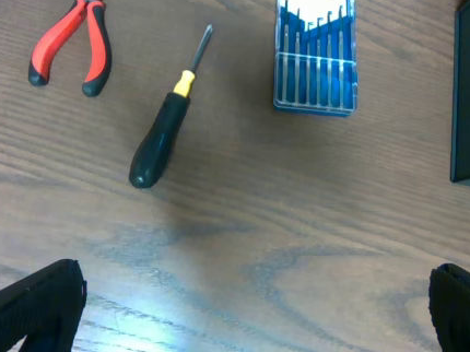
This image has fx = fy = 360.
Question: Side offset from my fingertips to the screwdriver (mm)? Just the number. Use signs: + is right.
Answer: -78

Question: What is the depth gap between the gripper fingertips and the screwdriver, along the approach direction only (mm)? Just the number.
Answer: 164

